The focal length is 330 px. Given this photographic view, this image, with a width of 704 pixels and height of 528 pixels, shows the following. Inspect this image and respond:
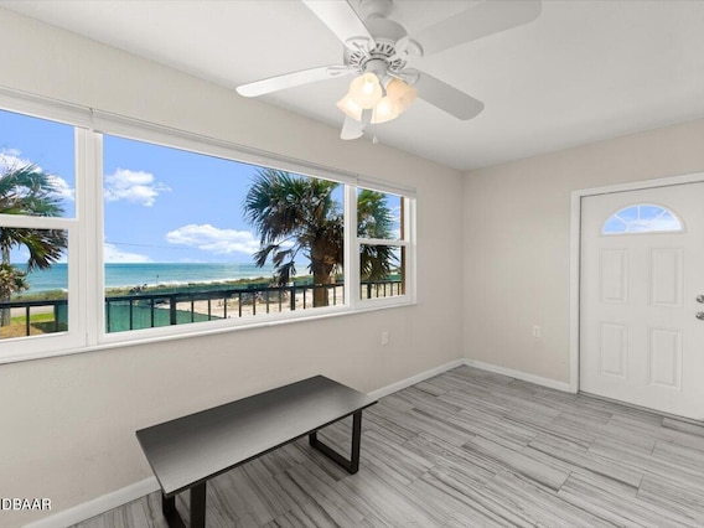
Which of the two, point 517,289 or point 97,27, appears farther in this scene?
point 517,289

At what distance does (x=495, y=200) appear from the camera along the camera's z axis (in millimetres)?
3858

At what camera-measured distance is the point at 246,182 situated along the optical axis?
2.43m

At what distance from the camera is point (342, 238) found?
2.99 metres

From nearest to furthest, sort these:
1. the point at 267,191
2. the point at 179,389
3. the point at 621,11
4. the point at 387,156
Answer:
the point at 621,11, the point at 179,389, the point at 267,191, the point at 387,156

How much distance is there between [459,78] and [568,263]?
226 cm

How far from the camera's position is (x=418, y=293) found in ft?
11.6

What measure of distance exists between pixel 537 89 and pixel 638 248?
1.85 meters

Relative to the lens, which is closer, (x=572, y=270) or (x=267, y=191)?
(x=267, y=191)

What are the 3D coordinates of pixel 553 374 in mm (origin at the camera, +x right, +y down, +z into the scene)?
(2051, 1131, 3438)

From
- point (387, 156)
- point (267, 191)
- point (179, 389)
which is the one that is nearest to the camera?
point (179, 389)

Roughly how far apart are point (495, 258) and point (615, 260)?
108cm

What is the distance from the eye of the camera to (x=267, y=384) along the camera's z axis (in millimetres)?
2366

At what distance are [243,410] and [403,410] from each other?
4.92ft

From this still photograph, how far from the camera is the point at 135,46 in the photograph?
1.73 m

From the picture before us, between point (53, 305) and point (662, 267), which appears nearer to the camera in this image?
point (53, 305)

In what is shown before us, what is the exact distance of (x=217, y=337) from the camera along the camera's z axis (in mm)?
2133

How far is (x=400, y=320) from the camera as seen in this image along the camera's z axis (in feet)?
11.1

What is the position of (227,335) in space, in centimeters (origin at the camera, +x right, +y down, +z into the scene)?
(-82, 47, 218)

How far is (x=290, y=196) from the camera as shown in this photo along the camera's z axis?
8.86 ft

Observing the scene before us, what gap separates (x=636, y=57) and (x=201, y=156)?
2.57 metres

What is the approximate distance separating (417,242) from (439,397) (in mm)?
1535

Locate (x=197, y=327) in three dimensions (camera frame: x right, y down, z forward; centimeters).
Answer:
(-98, 40, 210)
